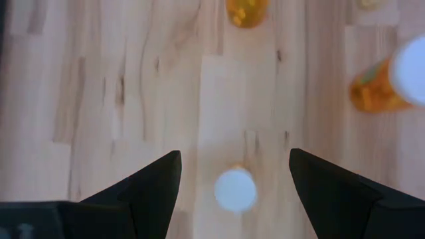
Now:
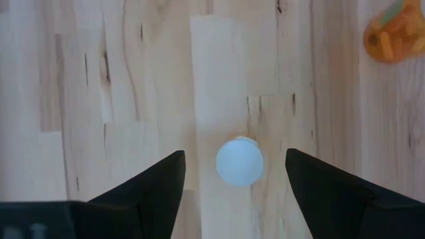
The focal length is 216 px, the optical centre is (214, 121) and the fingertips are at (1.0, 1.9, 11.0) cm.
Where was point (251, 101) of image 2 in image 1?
[248, 135]
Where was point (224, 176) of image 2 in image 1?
[220, 199]
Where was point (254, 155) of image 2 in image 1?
[248, 184]
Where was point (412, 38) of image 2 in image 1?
[386, 96]
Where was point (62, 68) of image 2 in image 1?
[82, 87]
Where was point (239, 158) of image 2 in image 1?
[236, 187]
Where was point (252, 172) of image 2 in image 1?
[245, 197]
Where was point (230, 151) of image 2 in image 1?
[228, 180]
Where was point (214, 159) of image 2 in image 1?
[212, 185]
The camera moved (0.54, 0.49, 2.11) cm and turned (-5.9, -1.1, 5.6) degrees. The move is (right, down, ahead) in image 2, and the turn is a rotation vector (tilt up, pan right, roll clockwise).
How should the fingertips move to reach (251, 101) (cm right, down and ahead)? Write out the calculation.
Match in image 1: (248, 135)
Lens distortion: small
Without the rotation = (248, 135) rotated by (5.9, 1.1, -5.6) degrees = (252, 109)
Parallax in y = 109 - 101 = 8 px, too small to triangulate
Depth ≈ 18.1 cm
Right of the camera = (x - centre x) × depth / focal length = (251 - 214) × 18.1 / 216 = 3.1 cm
Down from the camera = (y - centre y) × depth / focal length = (101 - 121) × 18.1 / 216 = -1.7 cm
From the fingertips = (right, down, depth) - fingertips = (3.1, -1.7, 18.1) - (1.0, 1.9, 11.0) = (2.1, -3.6, 7.1) cm
Would closing now pinch that exact spot? no
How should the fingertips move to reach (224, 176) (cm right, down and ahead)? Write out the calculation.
Match in image 1: (220, 199)
Lens distortion: small
Without the rotation = (220, 199) rotated by (5.9, 1.1, -5.6) degrees = (230, 174)
Parallax in x = 230 - 224 = 6 px, too small to triangulate
Depth ≈ 12.4 cm
Right of the camera = (x - centre x) × depth / focal length = (224 - 214) × 12.4 / 216 = 0.6 cm
Down from the camera = (y - centre y) × depth / focal length = (176 - 121) × 12.4 / 216 = 3.2 cm
From the fingertips = (right, down, depth) - fingertips = (0.6, 3.2, 12.4) - (1.0, 1.9, 11.0) = (-0.4, 1.3, 1.4) cm
Would closing now pinch that exact spot? maybe
